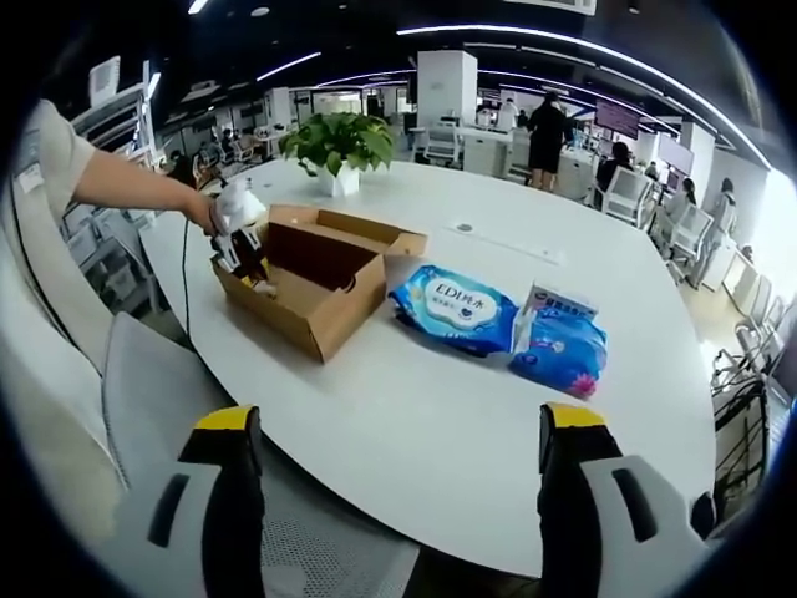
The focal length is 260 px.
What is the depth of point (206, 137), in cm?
408.8
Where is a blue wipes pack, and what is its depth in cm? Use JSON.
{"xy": [563, 351], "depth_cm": 27.7}
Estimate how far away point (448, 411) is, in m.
0.282
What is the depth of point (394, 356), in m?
0.345
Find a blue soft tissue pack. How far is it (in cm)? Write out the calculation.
Location: (452, 308)
Endpoints: (399, 287), (511, 333)
Size in pixels = sqrt((511 - 399)^2 + (333 - 287)^2) = 121 px
Actual size: about 17.2 cm
Distance = focal length * actual size / size in pixels = 260 * 17.2 / 121 = 37.0 cm
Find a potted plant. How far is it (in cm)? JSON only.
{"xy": [336, 146], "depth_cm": 68.2}
